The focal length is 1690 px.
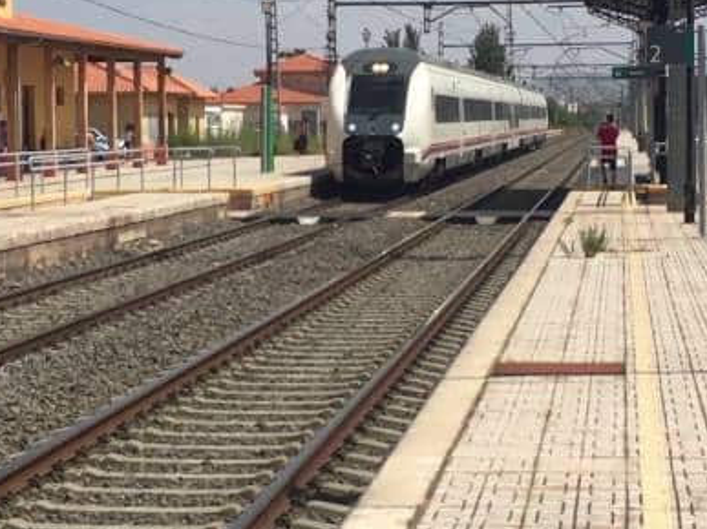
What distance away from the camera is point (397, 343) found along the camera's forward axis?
1355cm

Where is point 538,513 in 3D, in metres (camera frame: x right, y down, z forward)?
(0.79, 1.07, 7.36)

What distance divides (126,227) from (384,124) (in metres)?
10.9

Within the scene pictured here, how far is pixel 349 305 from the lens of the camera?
16487mm

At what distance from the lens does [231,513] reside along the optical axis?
7.81m

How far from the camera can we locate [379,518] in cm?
729

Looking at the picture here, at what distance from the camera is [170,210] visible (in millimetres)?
27284

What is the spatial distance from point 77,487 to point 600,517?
2672 mm

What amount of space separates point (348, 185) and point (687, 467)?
28034 millimetres

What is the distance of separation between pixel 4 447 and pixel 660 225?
18.1 m

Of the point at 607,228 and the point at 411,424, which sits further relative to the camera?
the point at 607,228

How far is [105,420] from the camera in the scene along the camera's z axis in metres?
9.74

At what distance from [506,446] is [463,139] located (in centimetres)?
3422

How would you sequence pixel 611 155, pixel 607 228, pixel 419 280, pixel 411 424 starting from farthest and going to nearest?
pixel 611 155 → pixel 607 228 → pixel 419 280 → pixel 411 424

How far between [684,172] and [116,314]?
13959 mm

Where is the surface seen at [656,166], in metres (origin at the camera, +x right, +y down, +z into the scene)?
(6.34, -2.06, 35.45)

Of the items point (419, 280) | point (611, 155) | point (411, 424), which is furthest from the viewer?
point (611, 155)

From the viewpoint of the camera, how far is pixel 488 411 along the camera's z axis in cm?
1008

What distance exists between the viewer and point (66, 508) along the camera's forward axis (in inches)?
314

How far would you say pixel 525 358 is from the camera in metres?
12.3

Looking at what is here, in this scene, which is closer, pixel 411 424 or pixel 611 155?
pixel 411 424

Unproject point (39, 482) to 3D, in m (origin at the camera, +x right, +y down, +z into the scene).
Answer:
(-1.58, 1.09, 8.47)
